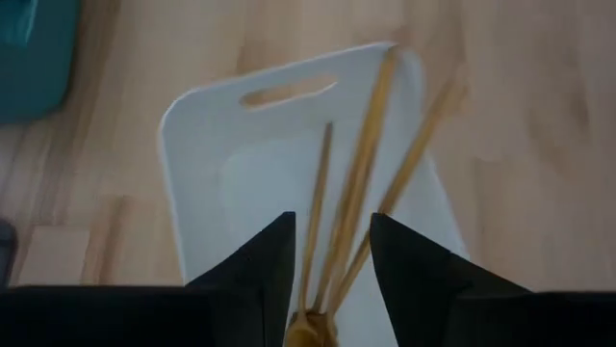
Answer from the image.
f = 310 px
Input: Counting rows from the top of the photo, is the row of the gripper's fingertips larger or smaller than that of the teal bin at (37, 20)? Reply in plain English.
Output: The row number is larger for the gripper's fingertips.
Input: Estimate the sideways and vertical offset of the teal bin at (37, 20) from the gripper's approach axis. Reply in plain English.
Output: In gripper coordinates, pointing the fingers straight at the teal bin at (37, 20) calls for a shift of 198 millimetres to the left and 83 millimetres up.
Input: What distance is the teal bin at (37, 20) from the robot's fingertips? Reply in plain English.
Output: Distance from the claw tips to the teal bin at (37, 20) is estimated at 255 millimetres.
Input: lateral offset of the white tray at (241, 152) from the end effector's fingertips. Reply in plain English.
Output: The lateral offset of the white tray at (241, 152) from the gripper fingertips is 62 millimetres to the left.
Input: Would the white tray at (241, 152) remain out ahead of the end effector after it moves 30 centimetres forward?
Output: No
